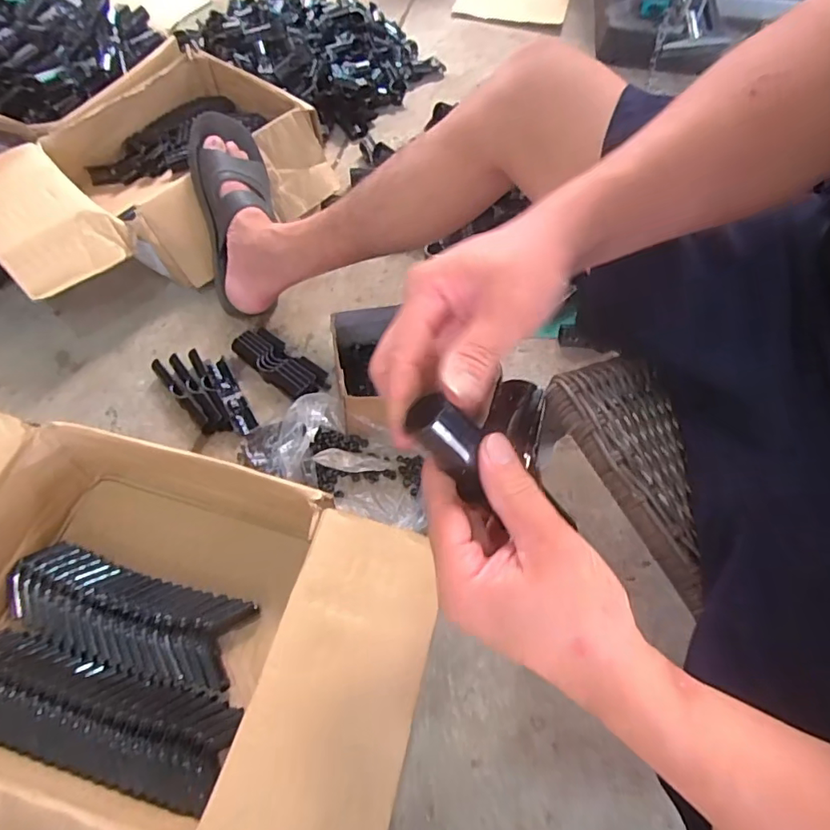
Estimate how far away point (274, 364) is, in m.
0.712
